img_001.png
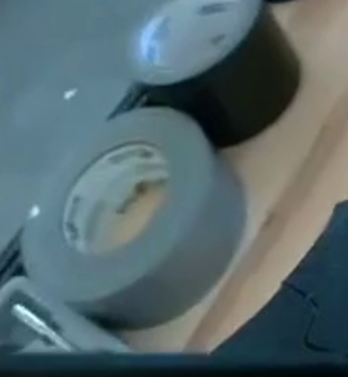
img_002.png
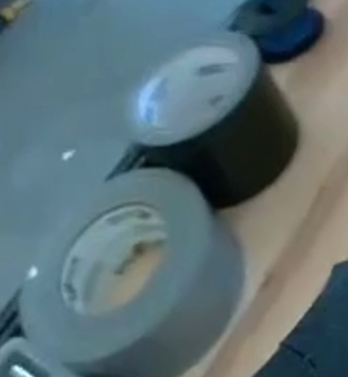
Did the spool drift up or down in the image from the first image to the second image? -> down
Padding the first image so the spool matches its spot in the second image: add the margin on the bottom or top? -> top
